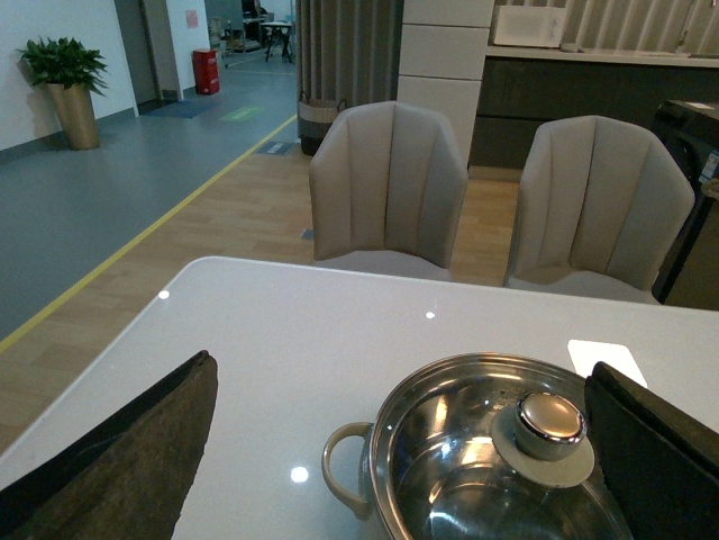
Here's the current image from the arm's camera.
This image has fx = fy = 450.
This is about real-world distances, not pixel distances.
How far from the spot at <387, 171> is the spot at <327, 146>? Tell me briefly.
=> Somewhere around 0.20 metres.
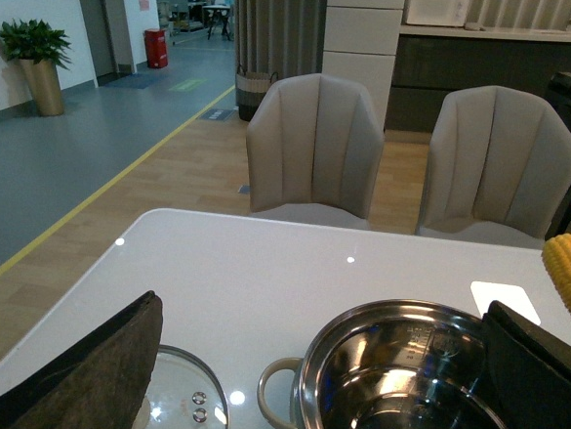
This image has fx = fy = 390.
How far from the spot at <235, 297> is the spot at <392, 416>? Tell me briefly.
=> Somewhere around 0.31 metres.
